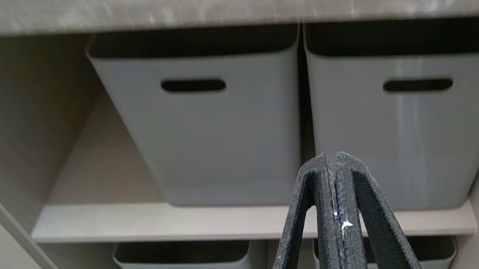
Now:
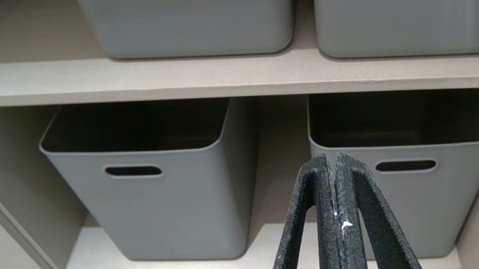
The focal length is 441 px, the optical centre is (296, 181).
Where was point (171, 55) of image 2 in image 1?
[216, 204]
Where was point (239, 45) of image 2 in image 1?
[265, 200]
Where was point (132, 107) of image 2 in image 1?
hidden
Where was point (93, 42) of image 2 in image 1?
[156, 185]
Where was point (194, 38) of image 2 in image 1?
[233, 195]
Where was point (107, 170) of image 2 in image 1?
out of view
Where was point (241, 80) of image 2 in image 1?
[266, 227]
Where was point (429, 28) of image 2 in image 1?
[397, 197]
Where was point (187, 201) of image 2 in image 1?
out of view
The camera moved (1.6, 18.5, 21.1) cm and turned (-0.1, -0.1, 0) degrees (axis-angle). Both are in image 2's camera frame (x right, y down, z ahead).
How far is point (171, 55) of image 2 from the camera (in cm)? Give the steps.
Same point in image 1: (216, 204)
Lens distortion: small
Corrected for the turn = (216, 204) rotated by (0.1, 0.1, 0) degrees = (217, 203)
Disparity in y = 203 − 55 = 148 px
Pixels from centre = 203 − 181 = 22 px
Depth = (focal length × move down − pixels from centre × move ahead) ÷ disparity = (441 × 18.5 − 22 × 21.1) ÷ 148 = (8158.5 − 464.2) ÷ 148 = 7694.3 ÷ 148 = 52.0 cm
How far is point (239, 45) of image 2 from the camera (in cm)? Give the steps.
Same point in image 1: (265, 200)
Lens distortion: small
Corrected for the turn = (265, 200) rotated by (0.1, 0.1, 0) degrees = (266, 199)
Disparity in y = 199 − 45 = 154 px
Pixels from centre = 199 − 181 = 18 px
Depth = (focal length × move down − pixels from centre × move ahead) ÷ disparity = (441 × 18.5 − 18 × 21.1) ÷ 154 = (8158.5 − 379.8) ÷ 154 = 7778.7 ÷ 154 = 50.5 cm
